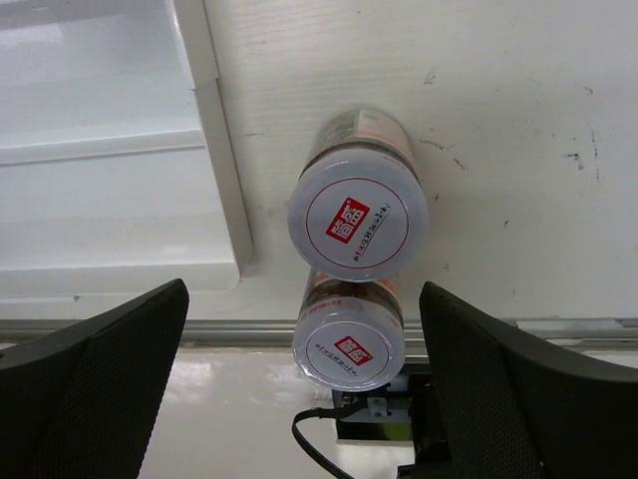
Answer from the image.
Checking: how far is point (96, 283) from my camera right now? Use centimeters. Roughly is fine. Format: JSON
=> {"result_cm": 31}
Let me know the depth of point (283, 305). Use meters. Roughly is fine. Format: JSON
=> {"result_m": 0.32}
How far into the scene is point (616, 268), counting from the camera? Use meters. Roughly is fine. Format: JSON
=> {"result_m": 0.27}
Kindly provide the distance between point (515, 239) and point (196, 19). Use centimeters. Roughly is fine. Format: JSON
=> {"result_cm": 24}
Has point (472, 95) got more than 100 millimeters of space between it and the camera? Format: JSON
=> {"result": true}
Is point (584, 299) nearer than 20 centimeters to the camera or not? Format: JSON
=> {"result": false}
